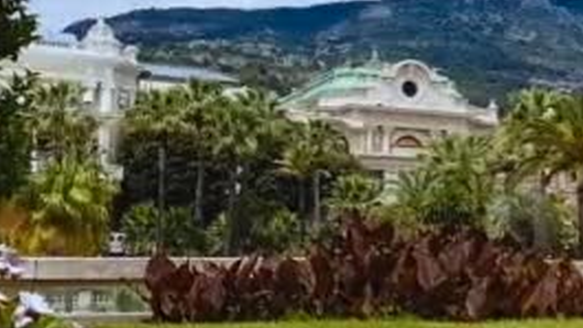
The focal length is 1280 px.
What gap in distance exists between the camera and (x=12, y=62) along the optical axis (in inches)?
506

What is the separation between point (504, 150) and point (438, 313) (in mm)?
64657

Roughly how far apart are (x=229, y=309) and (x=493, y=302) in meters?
3.09

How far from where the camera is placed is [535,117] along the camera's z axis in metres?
65.8

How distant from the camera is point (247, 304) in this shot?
49.9 ft

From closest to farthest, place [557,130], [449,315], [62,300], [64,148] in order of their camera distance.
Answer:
[449,315] → [62,300] → [557,130] → [64,148]

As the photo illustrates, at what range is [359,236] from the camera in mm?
16089

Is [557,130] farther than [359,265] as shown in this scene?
Yes

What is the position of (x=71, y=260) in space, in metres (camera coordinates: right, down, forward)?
(-2.93, 1.30, 17.53)

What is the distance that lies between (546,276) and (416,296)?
1721 mm

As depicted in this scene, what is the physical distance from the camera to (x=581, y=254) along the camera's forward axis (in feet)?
178

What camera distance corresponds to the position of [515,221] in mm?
71371

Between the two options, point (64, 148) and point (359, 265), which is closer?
point (359, 265)

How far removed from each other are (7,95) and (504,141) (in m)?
67.4

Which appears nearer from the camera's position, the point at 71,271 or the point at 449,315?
the point at 449,315

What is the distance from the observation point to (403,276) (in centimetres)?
1499

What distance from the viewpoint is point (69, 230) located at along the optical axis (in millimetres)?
50794

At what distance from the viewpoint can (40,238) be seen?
4566 centimetres

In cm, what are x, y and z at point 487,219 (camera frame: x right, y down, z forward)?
(1136, 320, 7375)

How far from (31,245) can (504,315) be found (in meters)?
27.0

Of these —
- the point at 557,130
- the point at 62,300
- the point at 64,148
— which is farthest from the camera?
the point at 64,148

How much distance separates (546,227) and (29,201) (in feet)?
105

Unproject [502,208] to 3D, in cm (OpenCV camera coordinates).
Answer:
(1222, 256, 7348)
